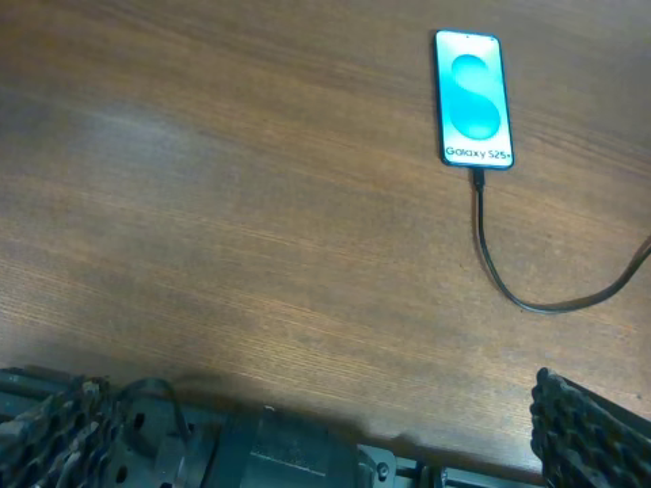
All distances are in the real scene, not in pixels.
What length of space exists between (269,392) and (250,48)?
32.8cm

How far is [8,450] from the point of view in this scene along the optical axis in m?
0.06

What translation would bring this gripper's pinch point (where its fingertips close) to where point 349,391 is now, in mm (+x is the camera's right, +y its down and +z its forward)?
(20, 88, 270)

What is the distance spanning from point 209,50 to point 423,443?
41.2 cm

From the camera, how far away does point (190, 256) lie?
37.5 centimetres

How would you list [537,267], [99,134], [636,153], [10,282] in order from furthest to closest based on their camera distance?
1. [636,153]
2. [537,267]
3. [99,134]
4. [10,282]

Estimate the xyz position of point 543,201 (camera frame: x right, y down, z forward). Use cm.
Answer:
(22.1, -4.3, 44.4)

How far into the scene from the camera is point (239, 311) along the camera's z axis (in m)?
0.37

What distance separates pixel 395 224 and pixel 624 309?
0.24 m

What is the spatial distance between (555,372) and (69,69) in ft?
1.72

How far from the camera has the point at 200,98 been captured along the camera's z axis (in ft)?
1.37

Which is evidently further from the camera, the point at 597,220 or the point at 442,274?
the point at 597,220

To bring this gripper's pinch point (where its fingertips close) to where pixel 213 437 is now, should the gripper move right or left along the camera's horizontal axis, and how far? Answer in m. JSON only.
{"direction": "left", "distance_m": 0.052}

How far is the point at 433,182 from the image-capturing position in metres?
0.43

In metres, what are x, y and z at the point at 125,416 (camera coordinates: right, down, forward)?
(-0.139, 0.120, 0.306)

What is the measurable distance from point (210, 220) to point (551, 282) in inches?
12.80

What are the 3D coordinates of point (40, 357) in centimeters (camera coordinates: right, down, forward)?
(-22.0, 8.7, 33.8)

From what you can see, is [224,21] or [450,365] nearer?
[450,365]

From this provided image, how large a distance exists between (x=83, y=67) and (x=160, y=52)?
2.79 inches

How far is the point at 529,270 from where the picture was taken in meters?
0.42

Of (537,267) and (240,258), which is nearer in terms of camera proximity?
(240,258)

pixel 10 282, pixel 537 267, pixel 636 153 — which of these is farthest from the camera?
pixel 636 153

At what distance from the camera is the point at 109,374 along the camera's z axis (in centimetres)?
34.2

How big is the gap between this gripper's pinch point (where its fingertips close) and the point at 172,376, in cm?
28.9

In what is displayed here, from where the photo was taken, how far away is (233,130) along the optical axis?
0.41 meters

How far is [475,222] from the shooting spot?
425 millimetres

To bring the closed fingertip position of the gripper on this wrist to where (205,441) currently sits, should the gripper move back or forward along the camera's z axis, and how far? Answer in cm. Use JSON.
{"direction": "forward", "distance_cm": 10.7}
